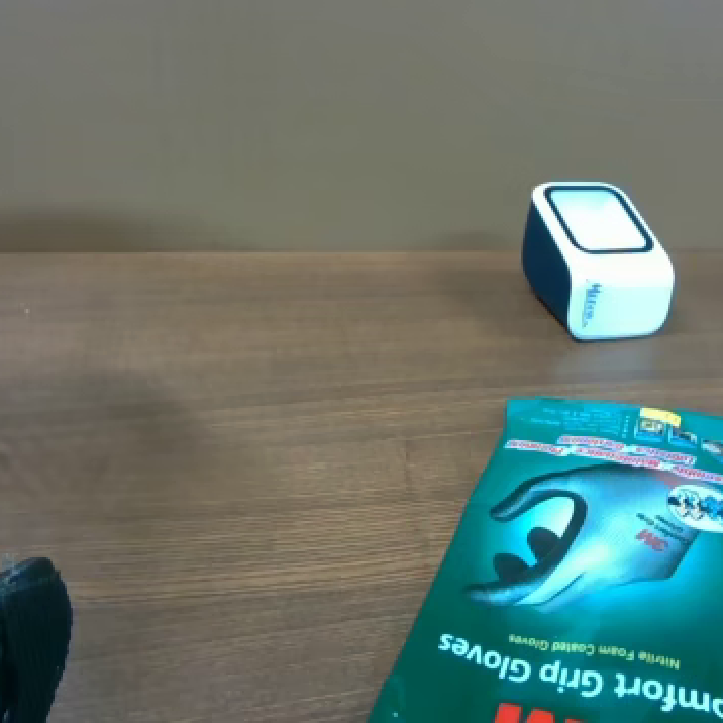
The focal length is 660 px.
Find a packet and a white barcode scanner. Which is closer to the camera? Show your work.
Packet: at (578, 618), depth ≈ 25.9 cm
White barcode scanner: at (596, 261), depth ≈ 47.9 cm
Compare the depths: 25.9 < 47.9
Closer: packet
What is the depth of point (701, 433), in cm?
35.5
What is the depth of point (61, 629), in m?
0.092
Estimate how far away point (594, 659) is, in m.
0.244
